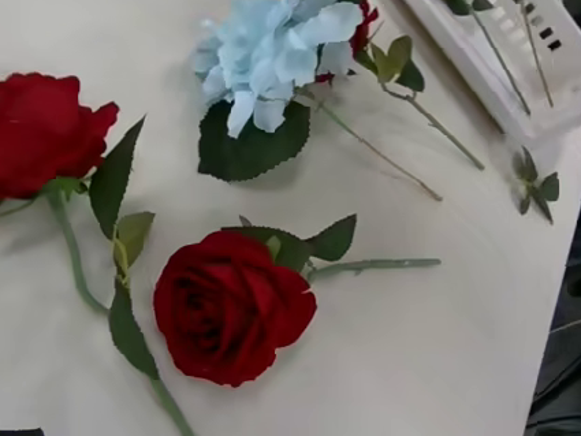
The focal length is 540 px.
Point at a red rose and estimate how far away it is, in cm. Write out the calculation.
Pixel: (222, 308)
Endpoints: (172, 254), (275, 357)
Size in the image = sqrt((275 - 172)**2 + (357 - 254)**2) = 146 px
Actual size ~ 8.6 cm
Distance from the camera = focal length * actual size / size in the image = 540 * 8.6 / 146 = 31.8 cm
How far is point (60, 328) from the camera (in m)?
0.30
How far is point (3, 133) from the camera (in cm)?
26.5
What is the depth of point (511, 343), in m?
0.56
